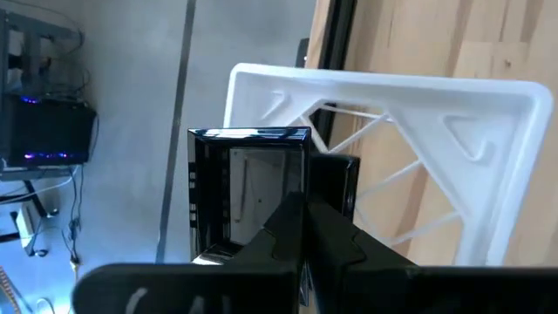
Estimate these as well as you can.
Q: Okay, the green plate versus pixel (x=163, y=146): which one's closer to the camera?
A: I don't see the green plate anywhere in the frame.
